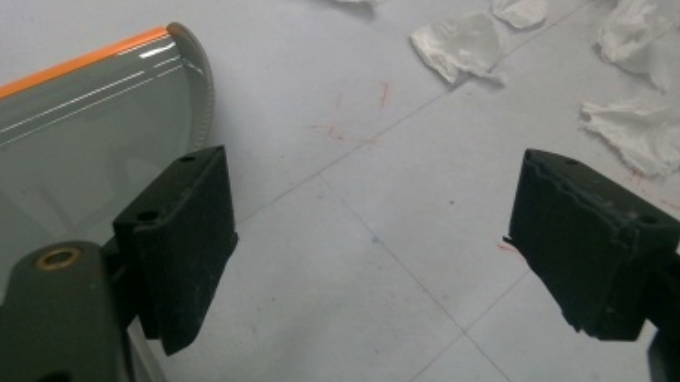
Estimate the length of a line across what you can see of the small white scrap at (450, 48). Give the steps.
True size ≈ 4.6 cm
Edges: (416, 50), (500, 46)
Apparent size = √((500 - 416)² + (50 - 46)²) = 84 px
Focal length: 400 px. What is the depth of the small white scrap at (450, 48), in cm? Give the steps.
Depth = focal length × true size / apparent size = 400 × 4.6 / 84 = 21.9 cm
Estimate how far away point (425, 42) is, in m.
0.229
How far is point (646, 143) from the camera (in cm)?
19.6
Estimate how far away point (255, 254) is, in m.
0.166
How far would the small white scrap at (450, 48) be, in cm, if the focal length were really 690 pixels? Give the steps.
Depth = focal length × true size / apparent size = 690 × 4.6 / 84 = 37.8 cm
